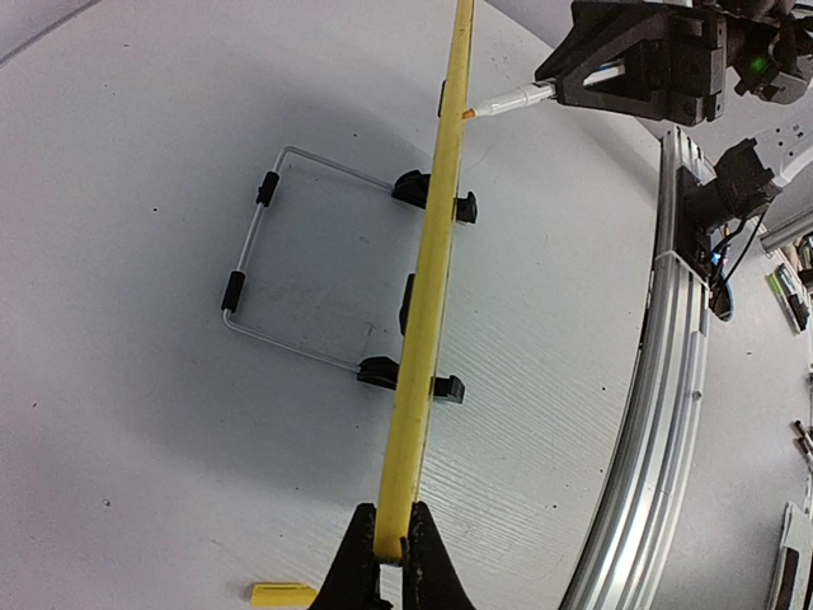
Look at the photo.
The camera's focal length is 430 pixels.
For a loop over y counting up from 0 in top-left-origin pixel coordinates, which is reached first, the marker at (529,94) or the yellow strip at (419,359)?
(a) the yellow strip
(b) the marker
(b) the marker
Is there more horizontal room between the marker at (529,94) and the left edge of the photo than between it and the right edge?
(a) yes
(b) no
(a) yes
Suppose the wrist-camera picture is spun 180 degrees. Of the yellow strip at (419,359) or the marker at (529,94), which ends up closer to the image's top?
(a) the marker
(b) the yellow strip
(b) the yellow strip
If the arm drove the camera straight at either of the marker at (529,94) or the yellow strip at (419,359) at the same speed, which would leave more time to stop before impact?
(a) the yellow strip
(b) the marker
(b) the marker
